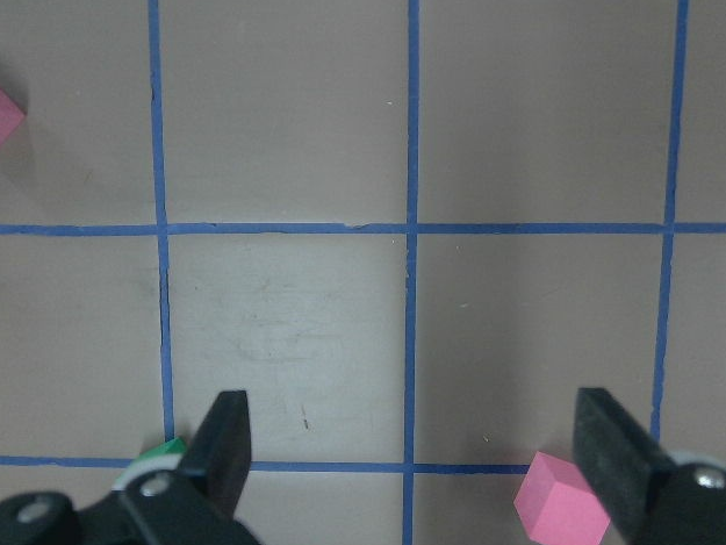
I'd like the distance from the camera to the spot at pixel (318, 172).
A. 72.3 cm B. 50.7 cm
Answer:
B. 50.7 cm
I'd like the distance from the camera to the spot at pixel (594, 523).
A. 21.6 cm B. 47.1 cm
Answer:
B. 47.1 cm
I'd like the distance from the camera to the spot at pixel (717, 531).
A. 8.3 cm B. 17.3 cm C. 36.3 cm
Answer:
A. 8.3 cm
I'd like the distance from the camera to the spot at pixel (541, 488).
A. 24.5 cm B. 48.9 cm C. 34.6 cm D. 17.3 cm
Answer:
B. 48.9 cm
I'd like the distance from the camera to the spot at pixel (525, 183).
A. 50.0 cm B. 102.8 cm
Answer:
A. 50.0 cm
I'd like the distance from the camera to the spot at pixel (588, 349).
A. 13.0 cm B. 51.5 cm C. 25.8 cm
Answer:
B. 51.5 cm
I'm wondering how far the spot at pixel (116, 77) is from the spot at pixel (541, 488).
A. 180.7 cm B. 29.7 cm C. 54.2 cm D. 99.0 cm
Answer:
C. 54.2 cm
